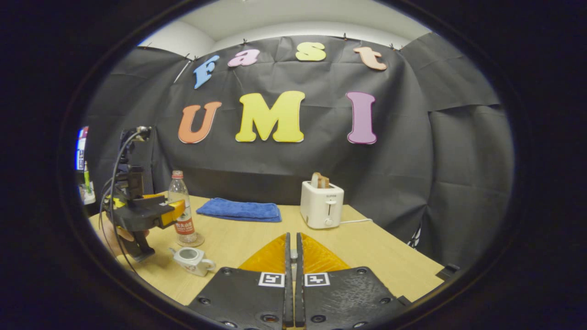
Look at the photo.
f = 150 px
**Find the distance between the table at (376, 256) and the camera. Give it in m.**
roughly 0.295 m

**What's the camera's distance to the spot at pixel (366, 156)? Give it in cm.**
roughly 64.1 cm

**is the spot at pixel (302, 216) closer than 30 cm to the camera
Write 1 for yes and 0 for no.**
0

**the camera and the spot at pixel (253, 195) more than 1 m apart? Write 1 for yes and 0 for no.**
0

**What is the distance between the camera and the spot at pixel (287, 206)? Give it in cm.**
roughly 75.5 cm

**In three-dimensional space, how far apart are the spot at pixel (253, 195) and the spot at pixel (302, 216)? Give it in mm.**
roughly 311 mm

